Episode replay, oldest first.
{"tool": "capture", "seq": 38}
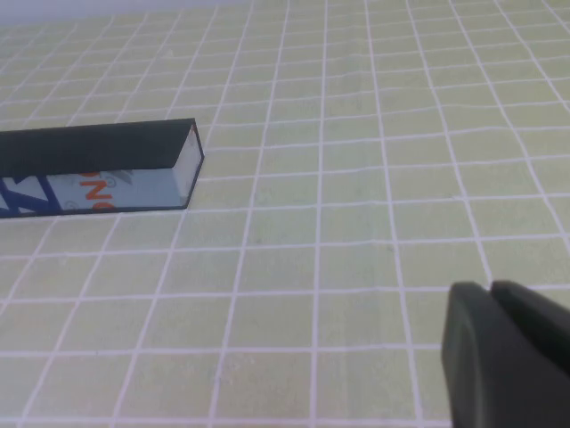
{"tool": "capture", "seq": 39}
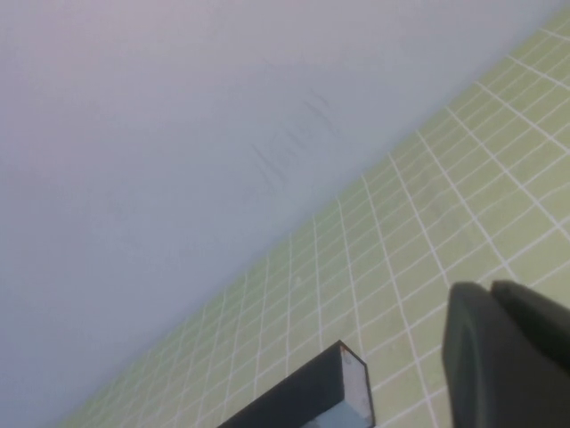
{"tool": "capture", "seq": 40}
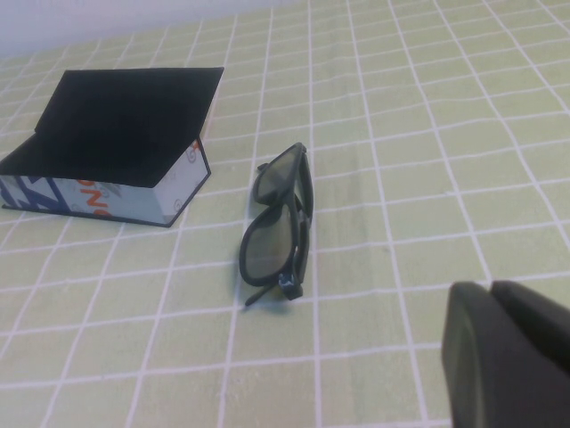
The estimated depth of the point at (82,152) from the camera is 42.1 centimeters.
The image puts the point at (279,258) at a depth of 30.6 centimeters.
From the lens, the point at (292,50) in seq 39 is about 69.4 centimeters away.
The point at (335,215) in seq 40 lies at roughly 36.1 centimeters from the camera.
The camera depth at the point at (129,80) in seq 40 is 45.8 centimeters.
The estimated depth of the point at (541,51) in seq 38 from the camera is 50.2 centimeters.
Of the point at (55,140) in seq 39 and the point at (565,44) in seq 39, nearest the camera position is the point at (565,44) in seq 39.
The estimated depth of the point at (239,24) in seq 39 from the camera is 67.7 centimeters.
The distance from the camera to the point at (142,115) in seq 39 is 72.8 centimeters.
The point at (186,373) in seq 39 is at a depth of 74.6 centimeters.
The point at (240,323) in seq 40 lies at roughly 30.6 centimeters from the camera.
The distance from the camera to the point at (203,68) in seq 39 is 70.1 centimeters.
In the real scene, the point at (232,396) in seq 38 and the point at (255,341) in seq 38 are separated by 3.3 centimeters, point to point.
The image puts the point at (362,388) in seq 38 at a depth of 25.6 centimeters.
